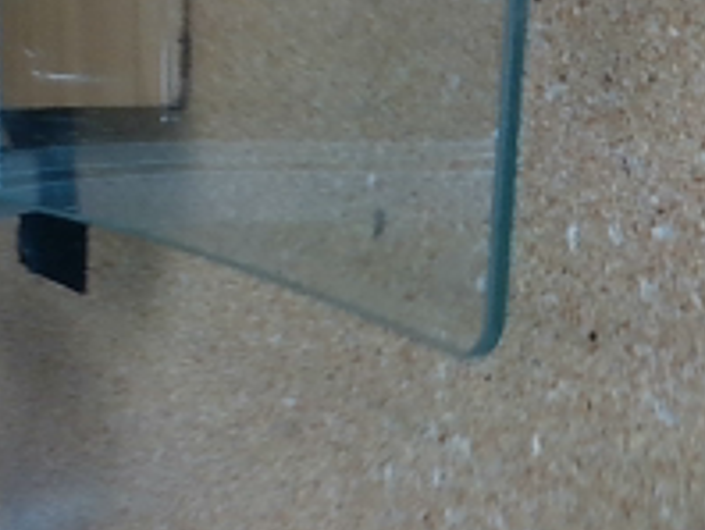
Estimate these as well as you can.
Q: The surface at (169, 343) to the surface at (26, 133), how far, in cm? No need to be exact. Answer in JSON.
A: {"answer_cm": 8}
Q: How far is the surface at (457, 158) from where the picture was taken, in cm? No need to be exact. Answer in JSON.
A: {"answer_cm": 22}
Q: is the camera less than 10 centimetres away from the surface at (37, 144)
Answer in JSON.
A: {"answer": false}
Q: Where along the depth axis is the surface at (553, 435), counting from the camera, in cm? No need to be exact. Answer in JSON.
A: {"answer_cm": 21}
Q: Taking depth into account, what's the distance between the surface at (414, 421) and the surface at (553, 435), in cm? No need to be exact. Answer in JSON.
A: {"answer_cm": 4}
